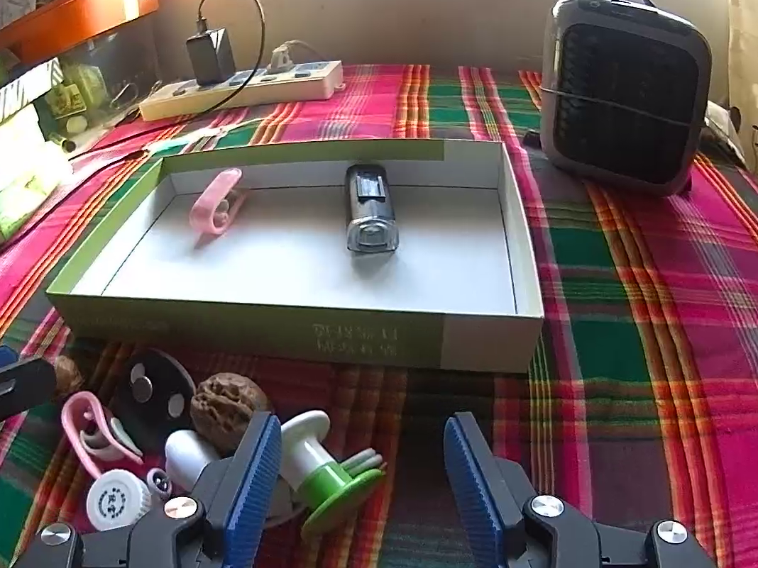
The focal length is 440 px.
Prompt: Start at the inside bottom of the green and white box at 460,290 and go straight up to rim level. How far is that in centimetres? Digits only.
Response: 3.5

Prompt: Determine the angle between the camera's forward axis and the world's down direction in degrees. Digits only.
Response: 47

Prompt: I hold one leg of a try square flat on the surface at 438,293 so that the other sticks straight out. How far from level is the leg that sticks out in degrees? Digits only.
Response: 88

